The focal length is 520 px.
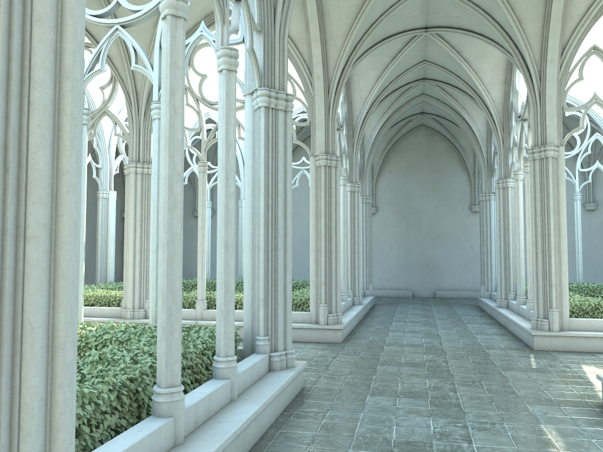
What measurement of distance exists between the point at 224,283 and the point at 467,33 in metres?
10.0

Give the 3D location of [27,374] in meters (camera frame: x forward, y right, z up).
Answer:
(2.42, -1.27, -0.69)

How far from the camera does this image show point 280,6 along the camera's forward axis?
280 inches

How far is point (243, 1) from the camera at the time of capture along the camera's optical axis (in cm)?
635

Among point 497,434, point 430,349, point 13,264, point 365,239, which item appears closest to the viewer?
point 13,264

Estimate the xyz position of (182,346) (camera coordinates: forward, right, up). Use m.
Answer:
(5.33, -1.22, -1.24)

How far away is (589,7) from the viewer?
10053 millimetres

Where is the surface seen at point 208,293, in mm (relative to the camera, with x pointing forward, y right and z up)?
(13092, -2340, -1690)

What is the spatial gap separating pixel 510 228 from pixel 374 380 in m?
8.92

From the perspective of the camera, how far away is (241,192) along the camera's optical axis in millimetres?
21021

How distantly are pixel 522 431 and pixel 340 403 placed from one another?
2119 millimetres

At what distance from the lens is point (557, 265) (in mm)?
10403

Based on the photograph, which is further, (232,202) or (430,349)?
(430,349)

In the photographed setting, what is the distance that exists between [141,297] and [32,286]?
1036 cm

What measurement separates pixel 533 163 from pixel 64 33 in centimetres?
1012

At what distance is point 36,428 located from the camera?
243 centimetres

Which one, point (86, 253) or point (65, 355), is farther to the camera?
point (86, 253)

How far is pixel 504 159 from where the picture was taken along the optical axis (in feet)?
49.8

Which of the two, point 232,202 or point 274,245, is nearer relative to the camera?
point 232,202

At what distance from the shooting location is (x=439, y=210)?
23.4 meters

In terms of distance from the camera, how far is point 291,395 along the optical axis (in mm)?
6634

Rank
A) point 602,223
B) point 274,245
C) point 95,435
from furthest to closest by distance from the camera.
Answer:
1. point 602,223
2. point 274,245
3. point 95,435

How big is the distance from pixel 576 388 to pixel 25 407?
7210mm
